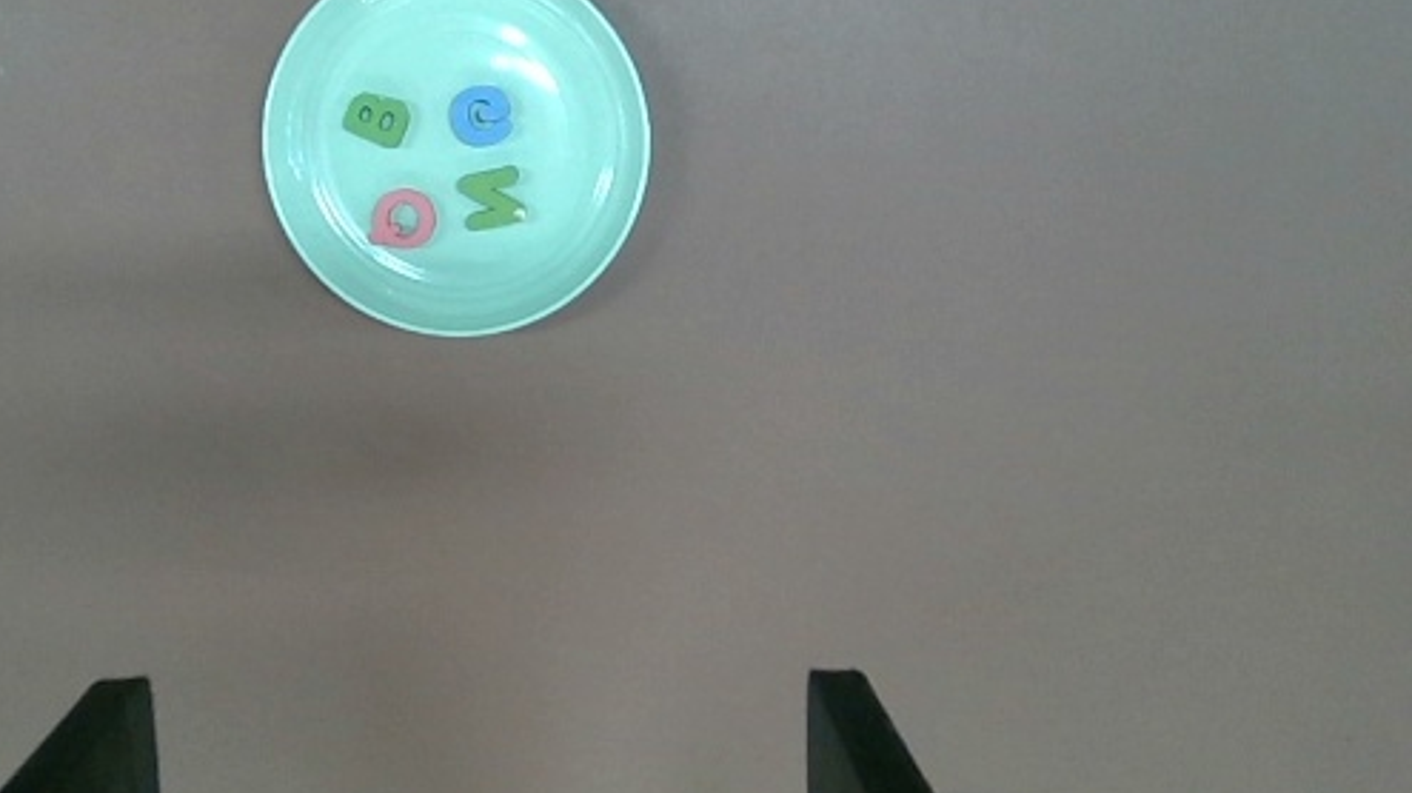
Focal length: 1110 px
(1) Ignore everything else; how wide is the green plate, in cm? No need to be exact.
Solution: 20 centimeters
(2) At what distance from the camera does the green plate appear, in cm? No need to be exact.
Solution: 58 centimeters
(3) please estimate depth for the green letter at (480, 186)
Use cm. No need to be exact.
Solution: 59 centimeters
